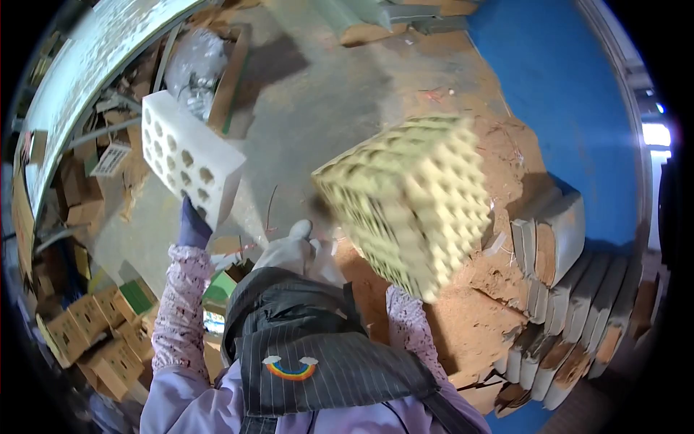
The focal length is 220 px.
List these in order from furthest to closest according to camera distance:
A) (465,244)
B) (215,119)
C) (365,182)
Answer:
(215,119)
(465,244)
(365,182)

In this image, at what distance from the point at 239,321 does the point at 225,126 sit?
114.7 centimetres

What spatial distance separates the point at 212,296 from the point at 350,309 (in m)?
0.713

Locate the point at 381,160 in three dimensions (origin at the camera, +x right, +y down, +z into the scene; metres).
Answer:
(0.073, -0.086, 0.352)

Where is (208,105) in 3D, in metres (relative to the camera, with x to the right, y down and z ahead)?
(-0.622, -0.521, 0.848)

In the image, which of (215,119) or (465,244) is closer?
(465,244)

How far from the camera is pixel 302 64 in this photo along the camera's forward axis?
46.50 inches

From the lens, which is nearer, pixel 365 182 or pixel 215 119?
pixel 365 182

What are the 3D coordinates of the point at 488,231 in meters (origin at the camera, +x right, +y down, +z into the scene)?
(1.241, 0.147, 1.511)

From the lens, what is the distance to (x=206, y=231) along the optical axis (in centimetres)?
39.9

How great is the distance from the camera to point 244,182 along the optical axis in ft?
4.008

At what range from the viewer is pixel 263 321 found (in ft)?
1.222

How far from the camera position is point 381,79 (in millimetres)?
1269

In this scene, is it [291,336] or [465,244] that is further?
[465,244]

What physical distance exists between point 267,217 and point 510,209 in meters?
1.836

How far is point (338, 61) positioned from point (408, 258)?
1.361 metres

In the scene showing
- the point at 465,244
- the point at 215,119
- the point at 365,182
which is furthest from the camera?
the point at 215,119

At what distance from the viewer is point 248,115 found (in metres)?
1.185

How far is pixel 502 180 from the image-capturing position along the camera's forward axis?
4.623ft

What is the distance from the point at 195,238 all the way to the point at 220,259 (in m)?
0.925

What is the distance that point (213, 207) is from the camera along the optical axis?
359mm

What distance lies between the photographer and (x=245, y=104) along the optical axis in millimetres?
1169

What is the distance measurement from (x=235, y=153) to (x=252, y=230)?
3.352 feet
